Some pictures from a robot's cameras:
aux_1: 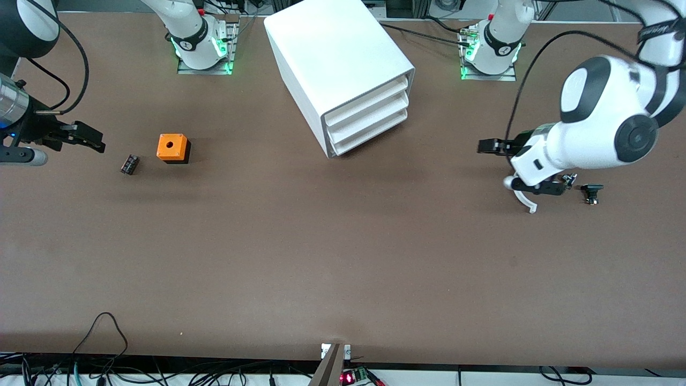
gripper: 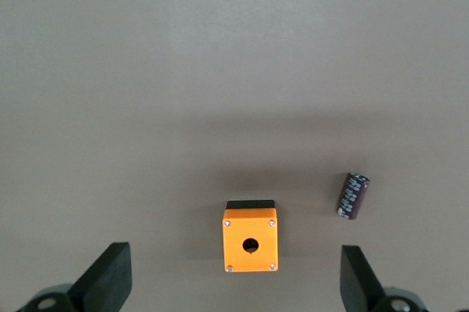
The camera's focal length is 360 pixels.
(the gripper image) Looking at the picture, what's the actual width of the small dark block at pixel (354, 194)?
Looks like 0.03 metres.
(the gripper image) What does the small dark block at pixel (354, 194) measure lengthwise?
I'd say 0.07 metres.
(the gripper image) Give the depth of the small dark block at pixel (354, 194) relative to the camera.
I'd estimate 0.50 metres.
